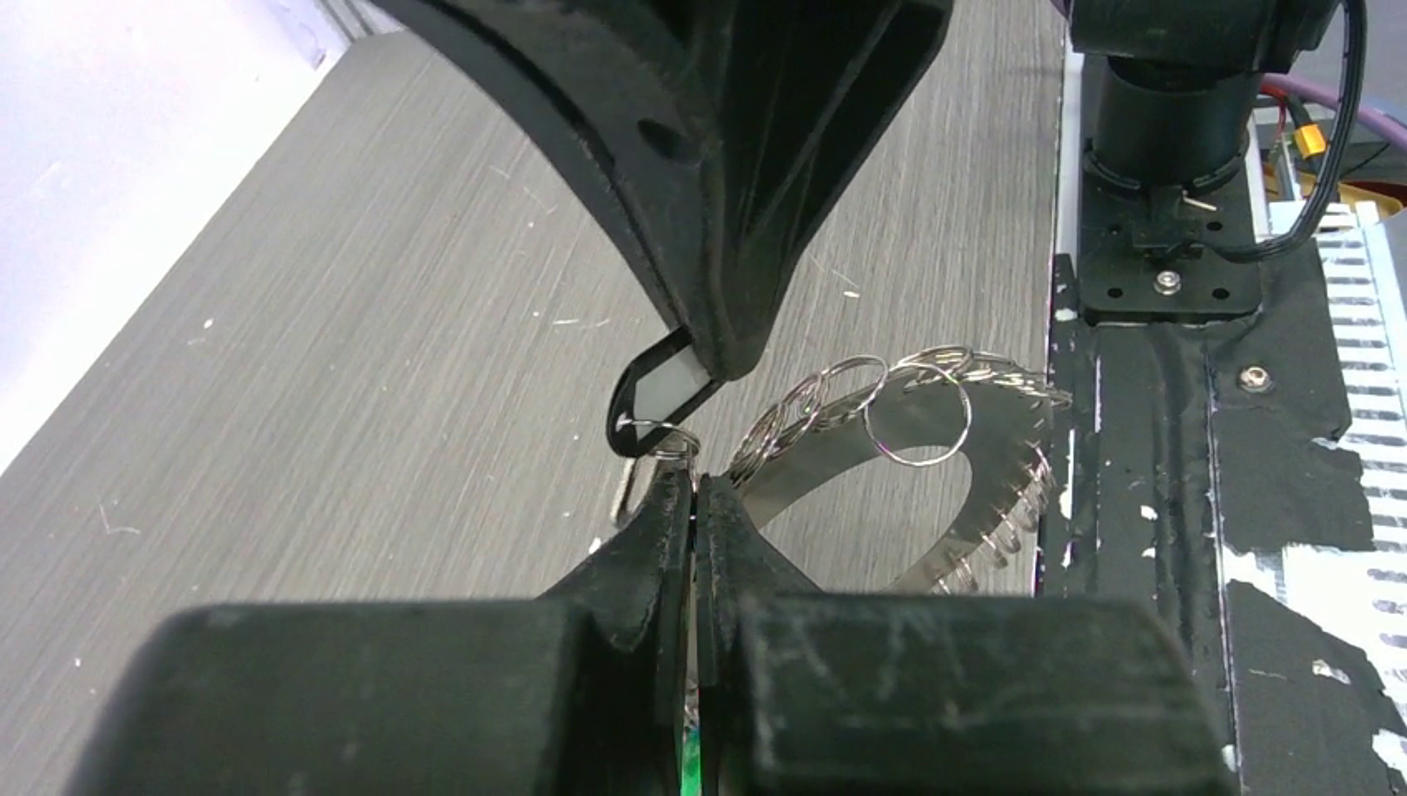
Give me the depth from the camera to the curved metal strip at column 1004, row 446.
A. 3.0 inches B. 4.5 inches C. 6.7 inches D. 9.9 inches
C
